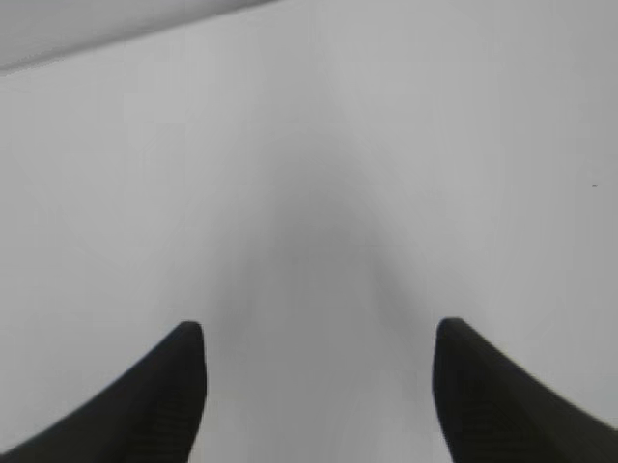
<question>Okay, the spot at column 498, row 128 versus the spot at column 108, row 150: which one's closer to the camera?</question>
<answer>the spot at column 498, row 128</answer>
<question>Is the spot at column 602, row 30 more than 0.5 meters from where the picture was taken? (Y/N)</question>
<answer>N</answer>
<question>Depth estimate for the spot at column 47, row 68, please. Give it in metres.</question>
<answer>0.333 meters</answer>
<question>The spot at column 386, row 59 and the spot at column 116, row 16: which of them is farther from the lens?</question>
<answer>the spot at column 116, row 16</answer>
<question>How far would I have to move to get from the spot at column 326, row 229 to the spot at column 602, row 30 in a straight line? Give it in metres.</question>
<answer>0.188 meters</answer>
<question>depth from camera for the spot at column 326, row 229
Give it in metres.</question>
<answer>0.250 meters</answer>
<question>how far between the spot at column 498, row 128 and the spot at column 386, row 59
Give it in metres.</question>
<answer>0.077 meters</answer>
